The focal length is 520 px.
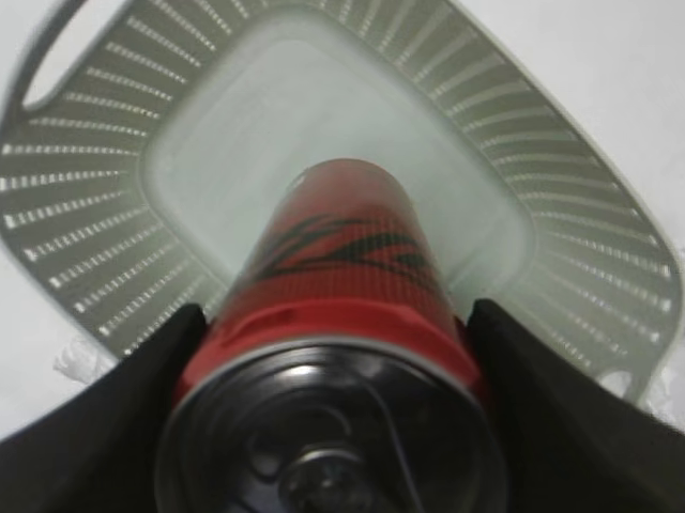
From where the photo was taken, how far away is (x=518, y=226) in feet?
0.799

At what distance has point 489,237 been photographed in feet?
0.804

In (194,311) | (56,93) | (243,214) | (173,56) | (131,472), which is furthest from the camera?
(243,214)

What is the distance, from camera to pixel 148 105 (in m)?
0.218

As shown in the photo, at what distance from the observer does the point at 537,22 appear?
8.95 inches

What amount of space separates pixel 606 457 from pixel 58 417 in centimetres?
7.4

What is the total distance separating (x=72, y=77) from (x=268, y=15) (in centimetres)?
8.8

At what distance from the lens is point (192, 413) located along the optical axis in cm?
8.1

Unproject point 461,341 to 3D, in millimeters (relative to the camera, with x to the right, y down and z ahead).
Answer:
(21, 19, 96)

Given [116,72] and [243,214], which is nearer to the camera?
[116,72]

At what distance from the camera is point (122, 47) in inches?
7.06

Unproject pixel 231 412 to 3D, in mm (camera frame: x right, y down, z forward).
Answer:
(-17, 26, 79)

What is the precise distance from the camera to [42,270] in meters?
0.185

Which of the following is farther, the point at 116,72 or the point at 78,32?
the point at 78,32

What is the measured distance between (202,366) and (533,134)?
0.150 metres

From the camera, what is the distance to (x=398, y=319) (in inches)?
3.32

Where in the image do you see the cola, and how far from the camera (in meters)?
[343, 268], 0.098 meters
